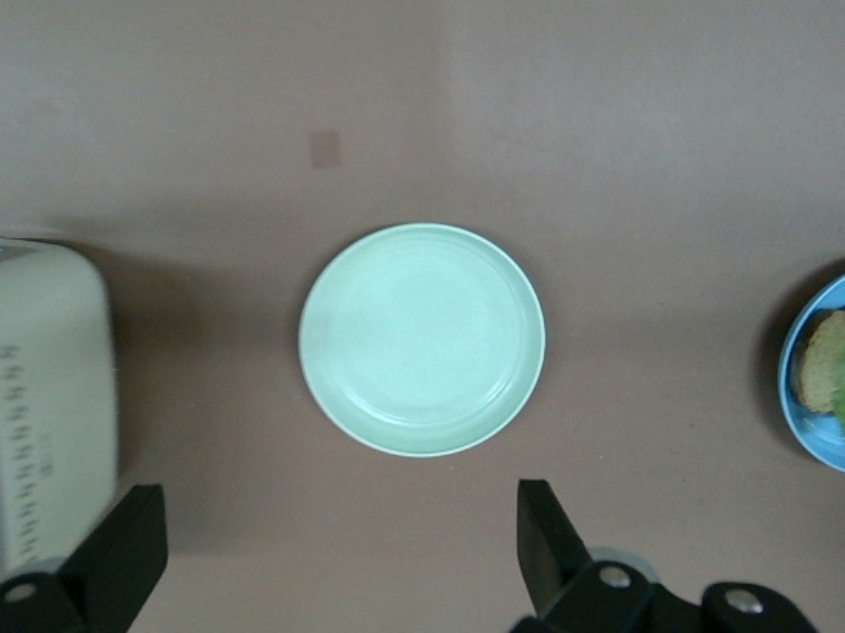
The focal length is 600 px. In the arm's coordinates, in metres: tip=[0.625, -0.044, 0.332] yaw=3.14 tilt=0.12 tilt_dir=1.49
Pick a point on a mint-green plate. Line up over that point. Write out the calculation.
Mint-green plate: pixel (424, 326)
Going straight down, the gripper lands at: (373, 264)
Offset right in the image ~ 0.042 m
Offset up in the image ~ -0.055 m
Image right, in the arm's axes = (cos(yaw), sin(yaw)) = (cos(3.14), sin(3.14)) = (-1.000, 0.002)
Image up, in the arm's axes = (-sin(yaw), cos(yaw)) = (-0.002, -1.000)
Move = offset right * image right + offset up * image up = 0.042 * (-1.000, 0.002) + (-0.055) * (-0.002, -1.000) = (-0.042, 0.055) m
Goal = tip + move = (0.625, -0.044) + (-0.042, 0.055) = (0.583, 0.011) m
Distance to move = sqrt((-0.042)**2 + 0.055**2) = 0.069 m
Lined up before moving (within 0.02 m)? 0.069 >= 0.02, so no
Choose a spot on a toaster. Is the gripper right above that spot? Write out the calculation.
Toaster: pixel (0, 364)
Going straight down, the gripper lands at: (373, 264)
Offset right in the image ~ -0.218 m
Offset up in the image ~ -0.027 m
Image right, in the arm's axes = (cos(yaw), sin(yaw)) = (cos(3.14), sin(3.14)) = (-1.000, 0.002)
Image up, in the arm's axes = (-sin(yaw), cos(yaw)) = (-0.002, -1.000)
Move = offset right * image right + offset up * image up = -0.218 * (-1.000, 0.002) + (-0.027) * (-0.002, -1.000) = (0.218, 0.027) m
Goal = tip + move = (0.625, -0.044) + (0.218, 0.027) = (0.843, -0.017) m
Distance to move = sqrt(0.218**2 + 0.027**2) = 0.220 m
Lined up (within 0.02 m)? 0.220 >= 0.02, so no
